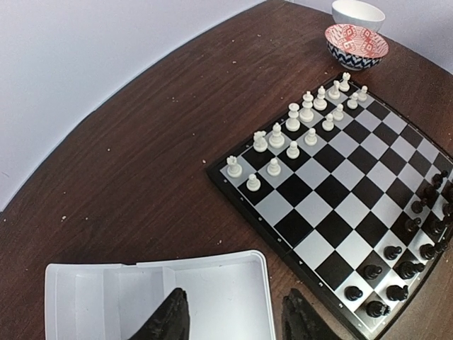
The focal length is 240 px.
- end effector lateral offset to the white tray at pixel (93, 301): Left by 0.185 m
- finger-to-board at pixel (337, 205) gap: 0.195 m
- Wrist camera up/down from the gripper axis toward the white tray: Down
